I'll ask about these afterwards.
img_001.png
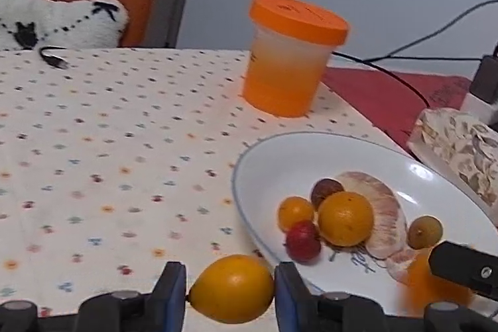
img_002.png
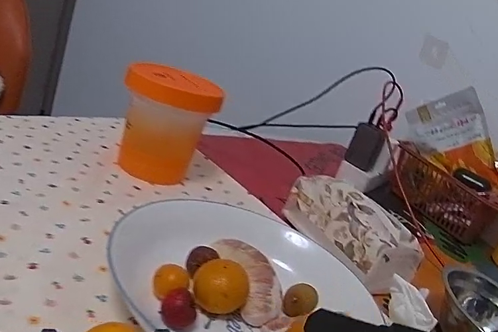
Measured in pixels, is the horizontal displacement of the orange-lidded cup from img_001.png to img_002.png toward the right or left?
left
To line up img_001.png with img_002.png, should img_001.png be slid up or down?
down
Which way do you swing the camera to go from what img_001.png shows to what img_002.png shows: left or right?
right
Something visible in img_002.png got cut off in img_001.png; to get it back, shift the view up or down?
up
